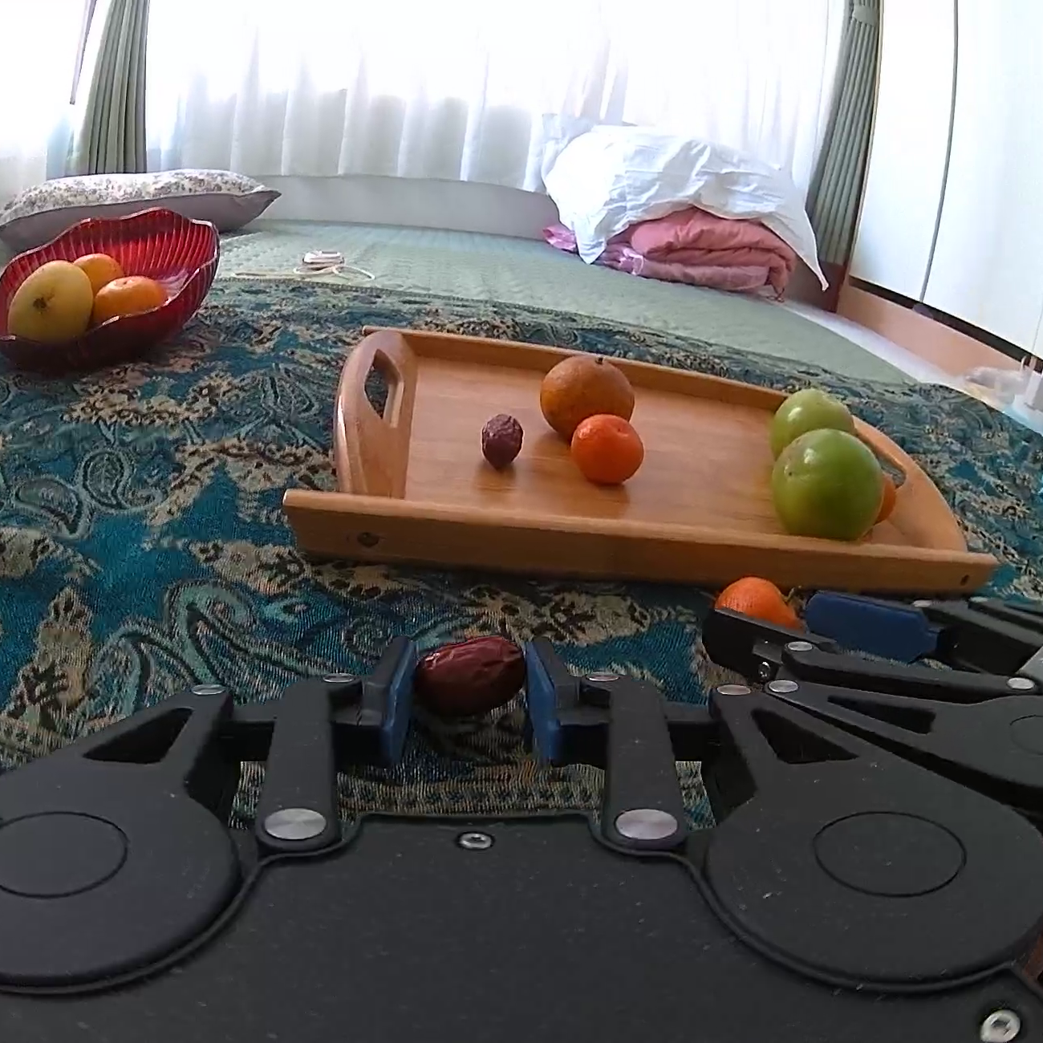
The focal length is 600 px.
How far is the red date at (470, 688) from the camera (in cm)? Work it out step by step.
Physical size ≈ 1.9 cm
Endpoints: (462, 641), (476, 716)
Size in pixels = √((476 - 462)² + (716 - 641)²) = 76 px
Distance from the camera = focal length · physical size / size in pixels = 600 · 1.9 / 76 = 15.0 cm
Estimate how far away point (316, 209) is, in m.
1.556
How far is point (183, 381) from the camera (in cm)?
35.2
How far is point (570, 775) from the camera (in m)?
0.150
